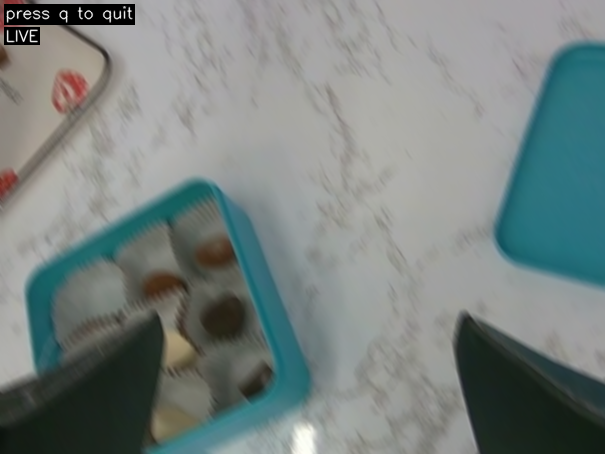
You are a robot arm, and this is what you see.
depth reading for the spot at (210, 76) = 544 millimeters
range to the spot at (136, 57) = 596 millimeters
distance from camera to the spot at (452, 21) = 470 millimeters
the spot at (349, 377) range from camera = 371 millimeters
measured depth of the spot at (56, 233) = 529 millimeters
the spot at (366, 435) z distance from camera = 351 millimeters
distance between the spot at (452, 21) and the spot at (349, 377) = 319 millimeters
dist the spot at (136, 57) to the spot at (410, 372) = 452 millimeters
